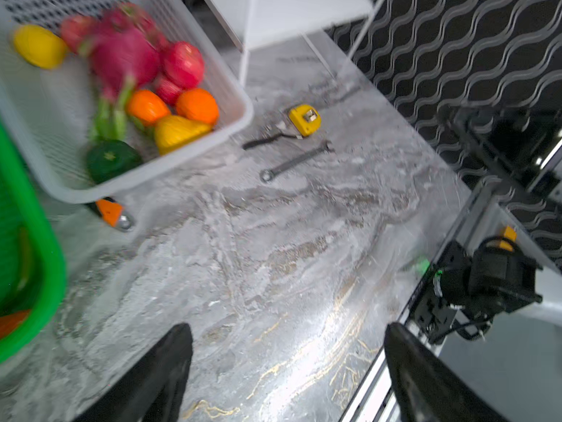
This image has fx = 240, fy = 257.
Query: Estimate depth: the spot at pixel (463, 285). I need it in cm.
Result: 40.8 cm
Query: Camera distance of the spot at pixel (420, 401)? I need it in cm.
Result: 7.6 cm
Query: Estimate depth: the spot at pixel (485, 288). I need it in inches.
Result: 14.1 in
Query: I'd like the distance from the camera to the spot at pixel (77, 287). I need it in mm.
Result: 336 mm
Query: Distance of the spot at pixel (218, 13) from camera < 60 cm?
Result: Yes
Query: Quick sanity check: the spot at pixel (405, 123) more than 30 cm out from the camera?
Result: Yes
